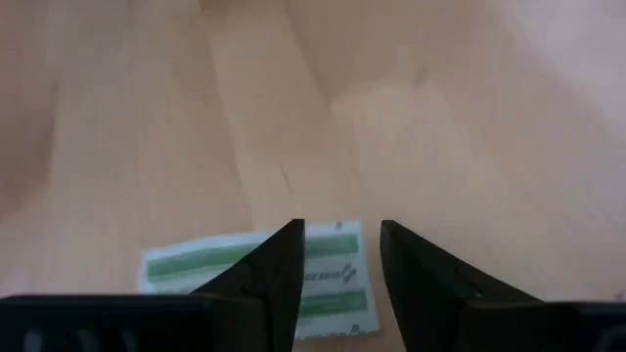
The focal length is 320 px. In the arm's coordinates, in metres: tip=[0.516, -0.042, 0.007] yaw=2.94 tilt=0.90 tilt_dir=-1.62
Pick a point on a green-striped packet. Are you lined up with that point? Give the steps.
Green-striped packet: at (336, 235)
Where the gripper would land if lowered vertically: (347, 241)
Offset right in the picture ≈ -0.004 m
Offset up in the picture ≈ 0.003 m
Picture right, in the arm's axes = (cos(yaw), sin(yaw)) = (cos(2.94), sin(2.94)) = (-0.980, 0.200)
Picture up, in the arm's axes = (-sin(yaw), cos(yaw)) = (-0.200, -0.980)
Move = offset right × picture right + offset up × picture up = -0.004 × (-0.980, 0.200) + 0.003 × (-0.200, -0.980) = (0.003, -0.004) m
Goal = tip + move = (0.516, -0.042) + (0.003, -0.004) = (0.519, -0.046) m
Length of the move = √(0.003² + (-0.004)²) = 0.005 m
Lined up (within 0.02 m)? 0.005 < 0.02, so yes
